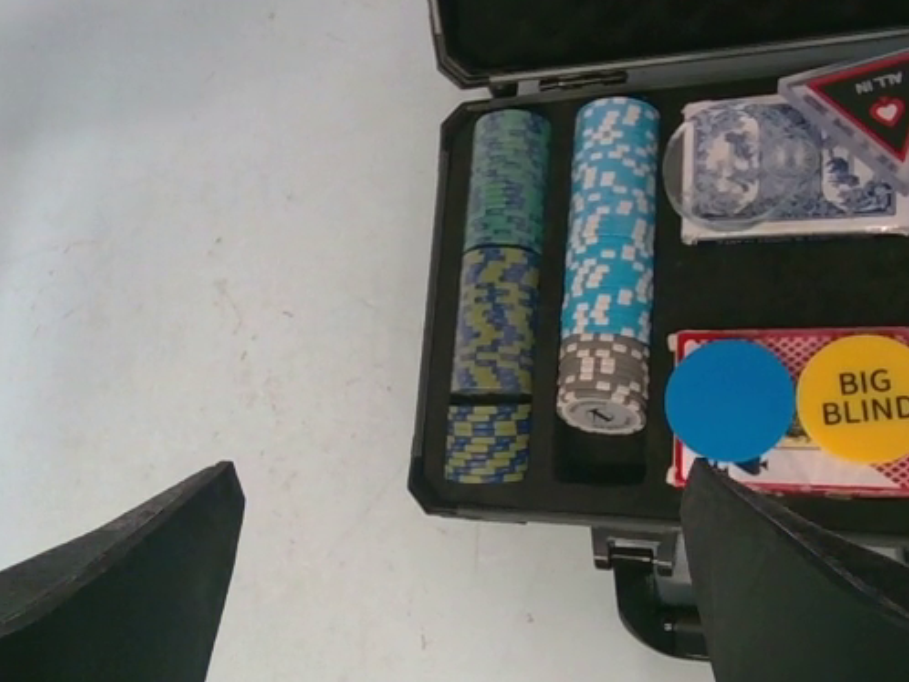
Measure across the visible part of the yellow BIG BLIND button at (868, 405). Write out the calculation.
Physical size ≈ 4.8 cm
Edges: (868, 336), (868, 462)
Apparent size = 462 − 336 = 126 px
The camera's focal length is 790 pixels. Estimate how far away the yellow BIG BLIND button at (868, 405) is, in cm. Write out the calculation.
Distance = focal length × physical size ÷ apparent size = 790 × 4.8 ÷ 126 = 30.1 cm
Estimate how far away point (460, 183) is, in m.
0.391
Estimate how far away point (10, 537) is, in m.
0.517
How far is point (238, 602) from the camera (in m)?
0.451
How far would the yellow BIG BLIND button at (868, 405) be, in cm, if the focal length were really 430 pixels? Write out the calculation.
Distance = focal length × physical size ÷ apparent size = 430 × 4.8 ÷ 126 = 16.4 cm
